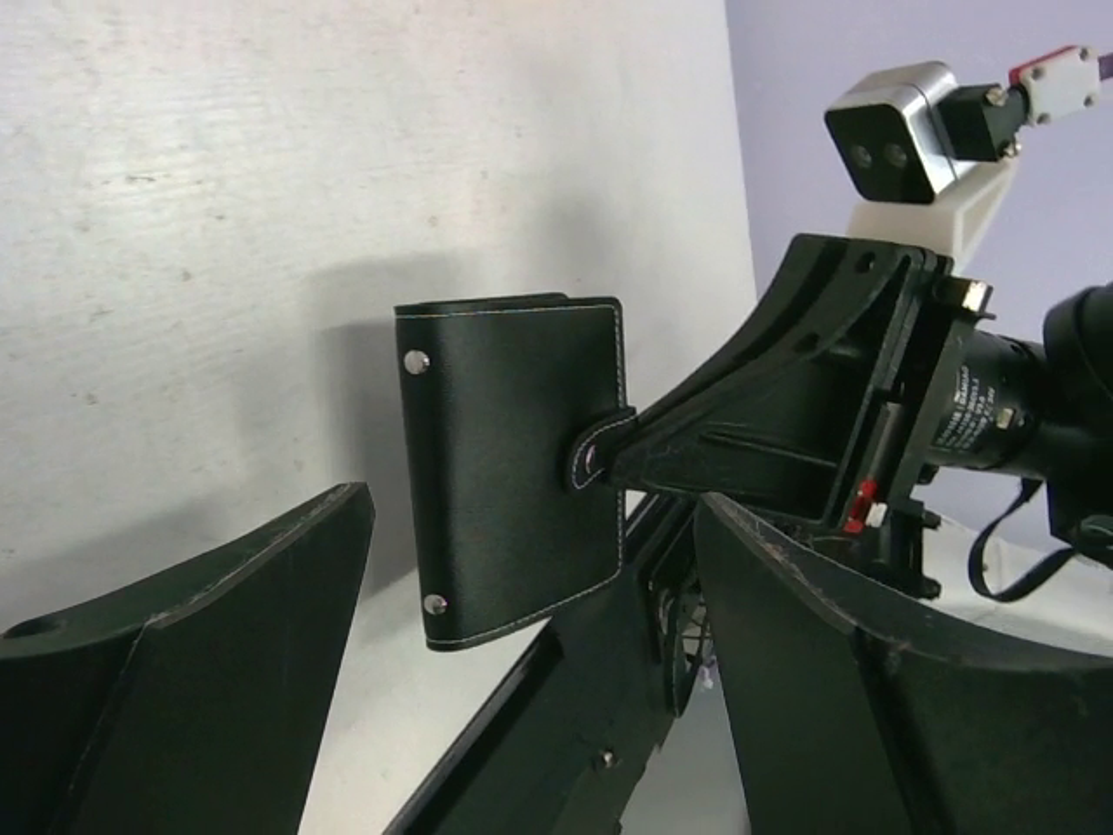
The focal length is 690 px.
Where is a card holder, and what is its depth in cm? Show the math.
Pixel: (510, 470)
Opposite edges: (506, 298), (533, 622)
Apparent size = sqrt((533 - 506)^2 + (622 - 298)^2) = 325 px
Physical size ≈ 10.3 cm
Distance = focal length * physical size / apparent size = 690 * 10.3 / 325 = 21.9 cm
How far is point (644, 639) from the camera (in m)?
0.429
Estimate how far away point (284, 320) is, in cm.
20.2
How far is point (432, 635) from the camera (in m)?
0.206
